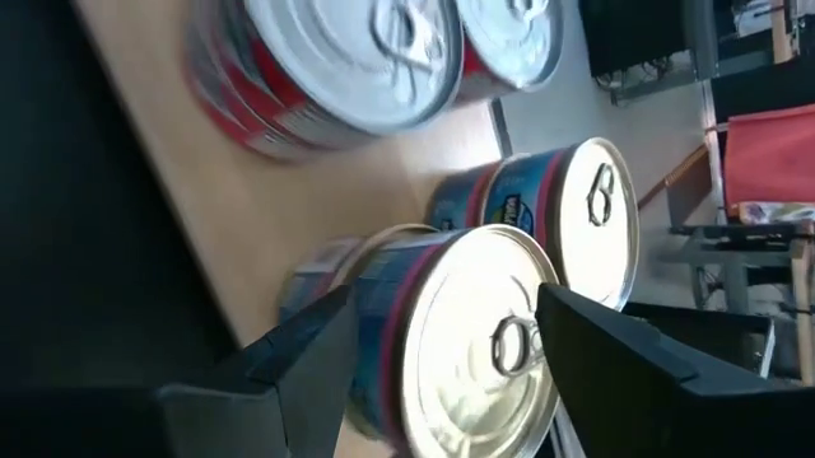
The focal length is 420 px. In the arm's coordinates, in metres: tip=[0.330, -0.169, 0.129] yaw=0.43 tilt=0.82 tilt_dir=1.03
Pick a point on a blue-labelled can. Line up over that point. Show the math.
Blue-labelled can: pixel (442, 284)
Where the gripper would land: (439, 299)
Offset right in the picture: about 0.001 m
Offset up in the picture: about 0.004 m
Picture right, in the arm's axes = (cos(yaw), sin(yaw)) = (cos(0.43), sin(0.43)) = (0.909, 0.417)
Picture up, in the arm's axes = (-sin(yaw), cos(yaw)) = (-0.417, 0.909)
Move = offset right * picture right + offset up * picture up = 0.001 * (0.909, 0.417) + 0.004 * (-0.417, 0.909) = (-0.001, 0.004) m
New position = tip + move = (0.330, -0.169) + (-0.001, 0.004) = (0.329, -0.165) m
Length of the move = sqrt((-0.001)^2 + 0.004^2) = 0.004 m
Lined up before the move (within 0.02 m)? 0.004 < 0.02, so yes
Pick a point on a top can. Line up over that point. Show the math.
Top can: pixel (369, 52)
Where the gripper would land: (439, 299)
Offset right in the picture: about -0.009 m
Offset up in the picture: about 0.074 m
Picture right, in the arm's axes = (cos(yaw), sin(yaw)) = (cos(0.43), sin(0.43)) = (0.909, 0.417)
Picture up, in the arm's axes = (-sin(yaw), cos(yaw)) = (-0.417, 0.909)
Move = offset right * picture right + offset up * picture up = -0.009 * (0.909, 0.417) + 0.074 * (-0.417, 0.909) = (-0.039, 0.064) m
New position = tip + move = (0.330, -0.169) + (-0.039, 0.064) = (0.291, -0.105) m
Length of the move = sqrt((-0.039)^2 + 0.064^2) = 0.075 m
Lined up before the move (within 0.02 m)? 0.075 >= 0.02, so no
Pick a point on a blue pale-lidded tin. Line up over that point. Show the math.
Blue pale-lidded tin: pixel (456, 201)
Where the gripper would land: (439, 299)
Offset right in the picture: about 0.077 m
Offset up in the picture: about 0.041 m
Picture right, in the arm's axes = (cos(yaw), sin(yaw)) = (cos(0.43), sin(0.43)) = (0.909, 0.417)
Picture up, in the arm's axes = (-sin(yaw), cos(yaw)) = (-0.417, 0.909)
Move = offset right * picture right + offset up * picture up = 0.077 * (0.909, 0.417) + 0.041 * (-0.417, 0.909) = (0.053, 0.069) m
New position = tip + move = (0.330, -0.169) + (0.053, 0.069) = (0.383, -0.100) m
Length of the move = sqrt(0.053^2 + 0.069^2) = 0.087 m
Lined up before the move (within 0.02 m)? 0.087 >= 0.02, so no
